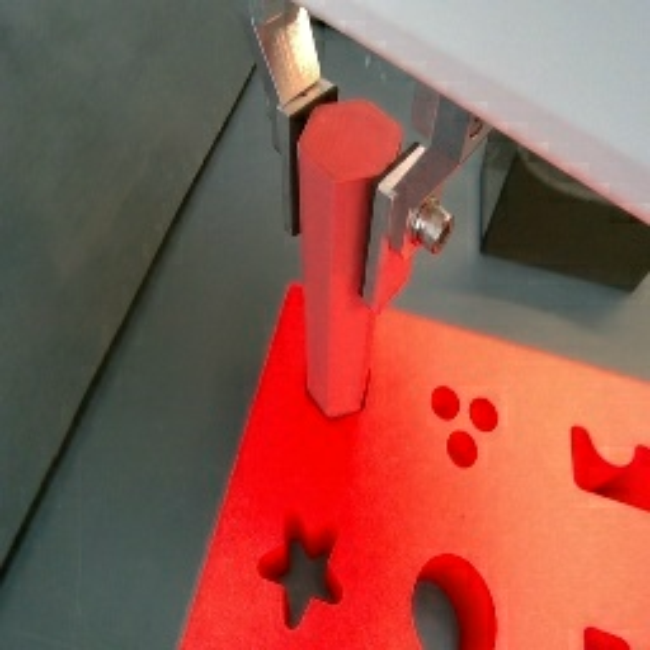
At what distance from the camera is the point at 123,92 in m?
0.30

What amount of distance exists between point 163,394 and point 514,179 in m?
0.26

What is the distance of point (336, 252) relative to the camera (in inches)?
5.06

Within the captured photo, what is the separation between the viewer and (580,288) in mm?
308

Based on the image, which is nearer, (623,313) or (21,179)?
(21,179)

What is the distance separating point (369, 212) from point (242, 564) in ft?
0.42

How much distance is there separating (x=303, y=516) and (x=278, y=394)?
1.97 inches

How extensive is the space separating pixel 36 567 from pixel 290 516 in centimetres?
15.1

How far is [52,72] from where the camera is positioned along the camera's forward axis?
0.26m

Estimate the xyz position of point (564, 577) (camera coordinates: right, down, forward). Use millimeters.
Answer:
(110, 83, 174)

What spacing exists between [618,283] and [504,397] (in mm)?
169

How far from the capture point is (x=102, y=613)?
0.21 meters

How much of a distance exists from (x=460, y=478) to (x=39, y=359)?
24.6 centimetres

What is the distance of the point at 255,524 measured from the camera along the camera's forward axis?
184mm

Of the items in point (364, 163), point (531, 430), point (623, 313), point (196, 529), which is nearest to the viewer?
point (364, 163)

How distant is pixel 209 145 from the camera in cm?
37.0

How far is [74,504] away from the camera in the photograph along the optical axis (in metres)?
0.24

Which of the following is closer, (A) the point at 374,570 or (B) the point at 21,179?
(A) the point at 374,570

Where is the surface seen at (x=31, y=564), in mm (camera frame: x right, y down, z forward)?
(-161, 100, 221)

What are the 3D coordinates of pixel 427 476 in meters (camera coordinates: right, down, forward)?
(0.054, 0.054, 0.194)

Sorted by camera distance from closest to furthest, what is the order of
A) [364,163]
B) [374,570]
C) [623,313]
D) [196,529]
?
[364,163] → [374,570] → [196,529] → [623,313]

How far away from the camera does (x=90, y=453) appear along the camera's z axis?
24.9 cm
